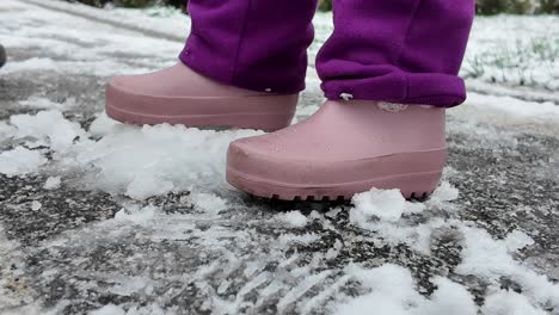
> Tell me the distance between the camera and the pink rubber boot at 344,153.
114.2 cm
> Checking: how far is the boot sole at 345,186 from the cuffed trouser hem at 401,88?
13.6 cm
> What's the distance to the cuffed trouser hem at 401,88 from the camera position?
114.4 cm
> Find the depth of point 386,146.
116.5 cm
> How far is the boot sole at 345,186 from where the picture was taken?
113.1 cm
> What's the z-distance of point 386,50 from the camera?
114.5 cm
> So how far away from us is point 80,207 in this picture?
109.5 cm
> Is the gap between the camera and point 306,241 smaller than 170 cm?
yes
